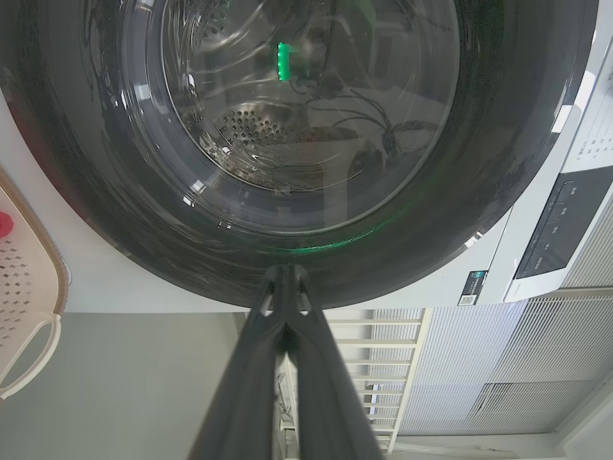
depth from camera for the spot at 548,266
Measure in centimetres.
45.5 cm
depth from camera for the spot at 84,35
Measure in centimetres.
25.3 cm
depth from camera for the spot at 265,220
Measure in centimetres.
38.4 cm
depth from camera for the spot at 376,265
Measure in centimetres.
36.6 cm
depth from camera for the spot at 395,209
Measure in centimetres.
35.4 cm
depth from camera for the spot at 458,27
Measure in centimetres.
26.9 cm
